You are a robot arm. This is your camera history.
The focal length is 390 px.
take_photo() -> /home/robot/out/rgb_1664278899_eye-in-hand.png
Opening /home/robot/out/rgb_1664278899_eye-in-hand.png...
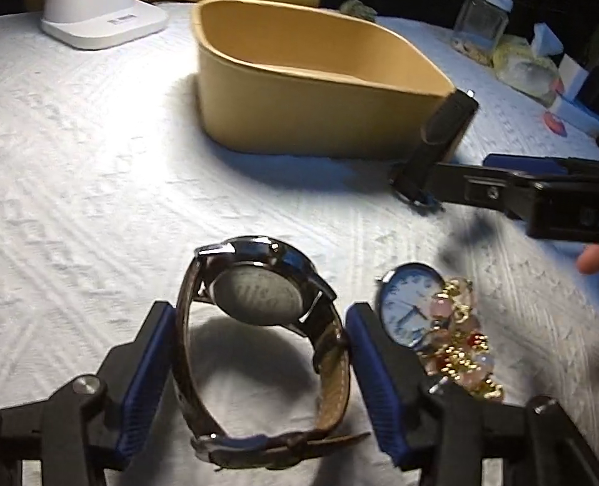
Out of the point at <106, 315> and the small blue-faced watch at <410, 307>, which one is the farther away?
the small blue-faced watch at <410, 307>
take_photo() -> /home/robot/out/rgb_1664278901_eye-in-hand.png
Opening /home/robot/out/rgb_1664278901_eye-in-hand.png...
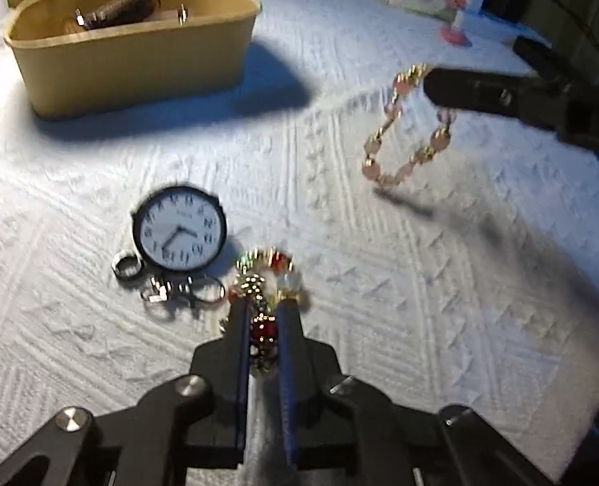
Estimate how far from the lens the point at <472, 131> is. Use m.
0.270 m
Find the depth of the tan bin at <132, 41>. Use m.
0.171 m
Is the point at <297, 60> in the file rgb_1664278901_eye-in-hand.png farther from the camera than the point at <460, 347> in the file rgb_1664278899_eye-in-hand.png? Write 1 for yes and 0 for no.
1
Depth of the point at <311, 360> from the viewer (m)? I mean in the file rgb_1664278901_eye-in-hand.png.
0.086 m
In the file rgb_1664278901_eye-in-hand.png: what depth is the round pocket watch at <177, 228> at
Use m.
0.153 m
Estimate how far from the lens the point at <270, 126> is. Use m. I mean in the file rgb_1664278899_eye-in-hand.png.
0.193 m
